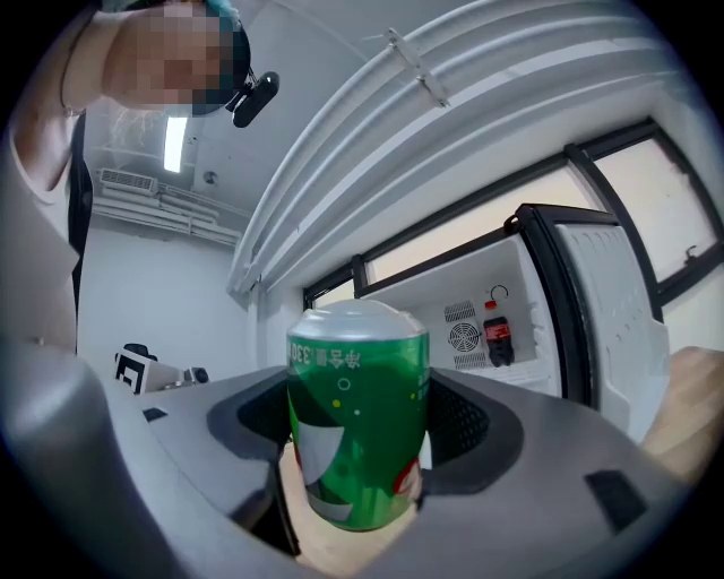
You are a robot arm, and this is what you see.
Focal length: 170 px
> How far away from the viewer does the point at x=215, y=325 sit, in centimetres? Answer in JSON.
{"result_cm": 183.5}
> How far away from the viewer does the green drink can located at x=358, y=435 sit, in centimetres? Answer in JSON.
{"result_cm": 6.1}
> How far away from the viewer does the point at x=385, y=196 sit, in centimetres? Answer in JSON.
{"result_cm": 97.1}
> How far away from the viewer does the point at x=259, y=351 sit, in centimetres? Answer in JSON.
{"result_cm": 192.3}
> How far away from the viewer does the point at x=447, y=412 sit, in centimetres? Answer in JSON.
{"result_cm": 6.8}
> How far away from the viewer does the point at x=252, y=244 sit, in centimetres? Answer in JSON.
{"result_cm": 134.1}
